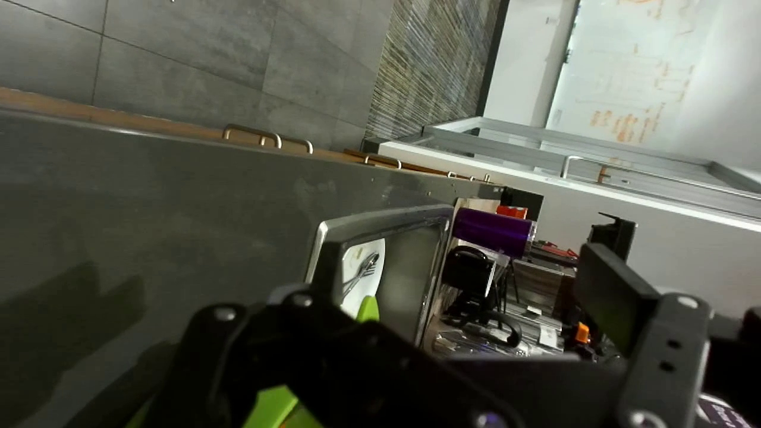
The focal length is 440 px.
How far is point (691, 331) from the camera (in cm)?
9.7
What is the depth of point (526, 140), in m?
4.673
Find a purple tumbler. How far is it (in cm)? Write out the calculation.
Location: (493, 230)
Edges: (488, 248), (495, 214)
Size in the image = √((495 - 488)² + (248 - 214)²) = 35 px
True size ≈ 7.3 cm
Depth = focal length × true size / size in the image = 440 × 7.3 / 35 = 91.8 cm
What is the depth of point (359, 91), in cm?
218.9
